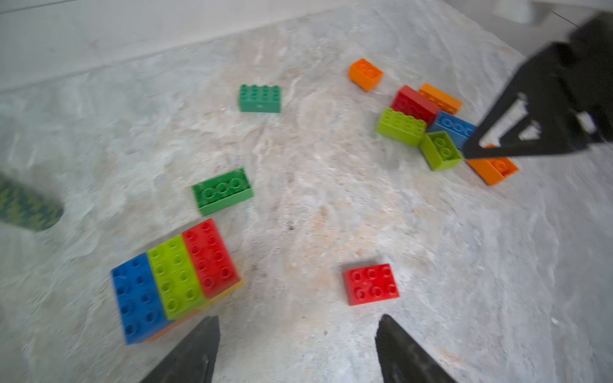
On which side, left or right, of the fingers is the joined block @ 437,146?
right
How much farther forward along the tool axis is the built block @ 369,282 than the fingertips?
~9.3 cm
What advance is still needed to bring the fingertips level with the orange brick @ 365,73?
~33.6 cm
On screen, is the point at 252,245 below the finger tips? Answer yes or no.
no
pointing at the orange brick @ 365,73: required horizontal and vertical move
10.9 cm right, 10.2 cm up
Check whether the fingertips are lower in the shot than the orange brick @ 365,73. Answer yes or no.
yes
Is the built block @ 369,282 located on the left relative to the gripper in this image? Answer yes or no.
no
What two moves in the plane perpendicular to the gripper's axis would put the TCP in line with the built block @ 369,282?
7.0 cm right, 7.7 cm down
